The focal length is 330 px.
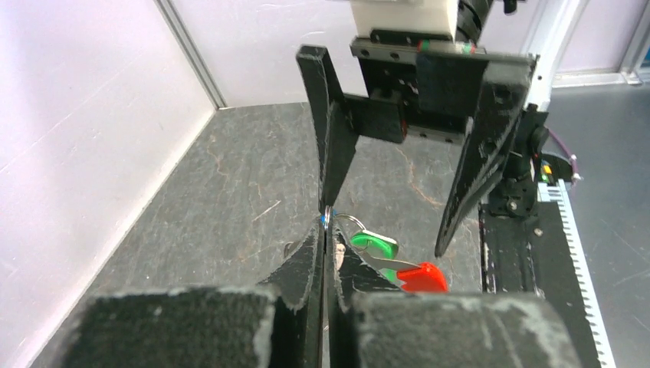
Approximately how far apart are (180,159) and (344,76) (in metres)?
0.477

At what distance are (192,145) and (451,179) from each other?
26.08 inches

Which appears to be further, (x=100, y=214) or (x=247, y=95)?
(x=247, y=95)

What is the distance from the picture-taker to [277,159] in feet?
2.495

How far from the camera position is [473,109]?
0.656 ft

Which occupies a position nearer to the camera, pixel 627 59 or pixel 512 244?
pixel 512 244

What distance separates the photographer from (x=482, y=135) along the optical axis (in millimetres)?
183

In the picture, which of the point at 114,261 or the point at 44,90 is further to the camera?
the point at 114,261

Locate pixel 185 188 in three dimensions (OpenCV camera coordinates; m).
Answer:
(-0.336, 0.007, 0.768)

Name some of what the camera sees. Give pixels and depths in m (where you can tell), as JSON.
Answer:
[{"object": "green-headed key", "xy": [375, 245], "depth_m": 0.164}, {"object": "red tag", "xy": [421, 277], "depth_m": 0.167}, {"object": "keyring", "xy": [350, 222]}]

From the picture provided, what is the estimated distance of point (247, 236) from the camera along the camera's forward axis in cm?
62.5

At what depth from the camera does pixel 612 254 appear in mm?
451

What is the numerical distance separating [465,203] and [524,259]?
1.125 feet

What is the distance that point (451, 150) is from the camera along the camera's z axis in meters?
0.654

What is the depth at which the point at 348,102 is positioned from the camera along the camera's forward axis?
0.817ft

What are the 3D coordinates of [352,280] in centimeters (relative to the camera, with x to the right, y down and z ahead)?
(0.5, 2.4, 8.2)

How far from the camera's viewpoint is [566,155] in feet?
1.889

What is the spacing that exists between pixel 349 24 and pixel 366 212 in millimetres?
449
